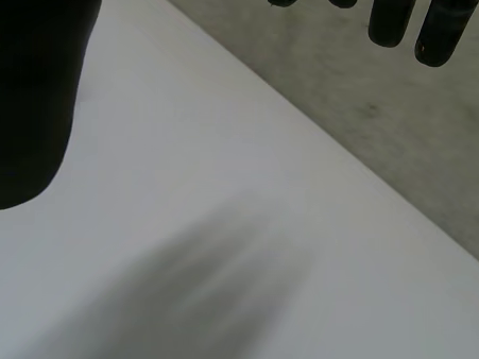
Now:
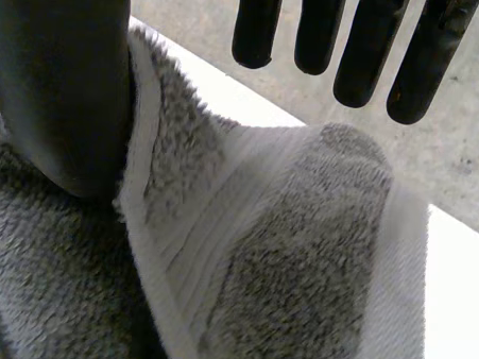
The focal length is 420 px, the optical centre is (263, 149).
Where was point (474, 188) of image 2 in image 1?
[373, 131]
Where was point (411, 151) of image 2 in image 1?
[324, 91]
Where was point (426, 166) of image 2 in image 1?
[335, 106]
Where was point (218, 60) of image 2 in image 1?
out of view
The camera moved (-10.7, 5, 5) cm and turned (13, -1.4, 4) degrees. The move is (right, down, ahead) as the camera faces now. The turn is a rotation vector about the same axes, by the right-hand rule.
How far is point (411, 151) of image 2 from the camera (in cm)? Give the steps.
Same point in image 1: (324, 91)
Lens distortion: small
Corrected for the turn = (324, 91) rotated by (-13, 1.4, -4) degrees = (333, 182)
Parallax in x = 333 - 411 = -78 px
Pixels from centre = 333 - 263 = 70 px
Depth = (focal length * move right - pixels from centre * move ahead) / parallax = (420 * (-10.7) - 70 * 5) / (-78) = (-4494 - 350) / (-78) = -4844 / (-78) = 62.1 cm
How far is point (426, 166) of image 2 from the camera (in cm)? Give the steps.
Same point in image 1: (335, 106)
Lens distortion: small
Corrected for the turn = (335, 106) rotated by (-13, 1.4, -4) degrees = (346, 196)
Parallax in x = 346 - 426 = -80 px
Pixels from centre = 346 - 263 = 83 px
Depth = (focal length * move right - pixels from centre * move ahead) / parallax = (420 * (-10.7) - 83 * 5) / (-80) = (-4494 - 415) / (-80) = -4909 / (-80) = 61.4 cm
